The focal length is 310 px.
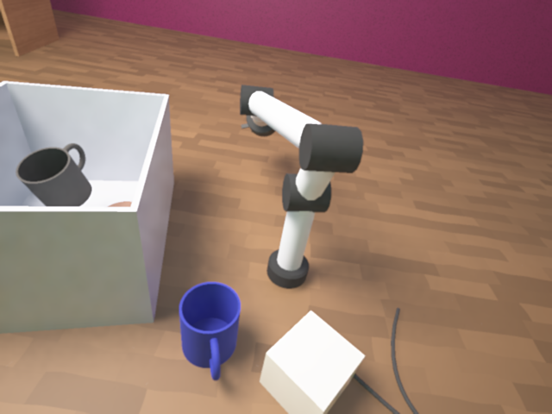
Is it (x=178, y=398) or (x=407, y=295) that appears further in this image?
(x=407, y=295)

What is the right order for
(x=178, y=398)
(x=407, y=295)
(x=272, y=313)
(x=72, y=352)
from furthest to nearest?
(x=407, y=295) → (x=272, y=313) → (x=72, y=352) → (x=178, y=398)

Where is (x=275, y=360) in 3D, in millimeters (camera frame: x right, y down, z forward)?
(-1, 189, 385)

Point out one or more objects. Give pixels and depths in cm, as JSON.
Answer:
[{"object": "box", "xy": [310, 366], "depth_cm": 38.5}, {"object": "mug", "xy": [210, 316], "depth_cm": 49.9}]

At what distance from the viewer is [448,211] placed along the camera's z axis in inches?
34.23

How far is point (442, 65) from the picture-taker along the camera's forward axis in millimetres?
2421

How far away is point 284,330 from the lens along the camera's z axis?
50.7 centimetres

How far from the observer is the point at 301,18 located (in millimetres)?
2309

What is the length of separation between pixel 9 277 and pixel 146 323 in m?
0.185

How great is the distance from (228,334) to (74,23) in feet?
8.354

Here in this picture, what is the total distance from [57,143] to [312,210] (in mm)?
585

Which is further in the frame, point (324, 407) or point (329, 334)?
point (329, 334)

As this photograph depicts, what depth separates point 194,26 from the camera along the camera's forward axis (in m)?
2.390

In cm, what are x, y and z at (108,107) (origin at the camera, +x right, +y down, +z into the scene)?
(-35.0, -20.8, 65.4)

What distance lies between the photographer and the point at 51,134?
668 millimetres

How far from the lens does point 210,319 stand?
1.640 feet

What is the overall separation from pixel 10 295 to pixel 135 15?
2622 mm

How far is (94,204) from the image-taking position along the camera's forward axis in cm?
68.0
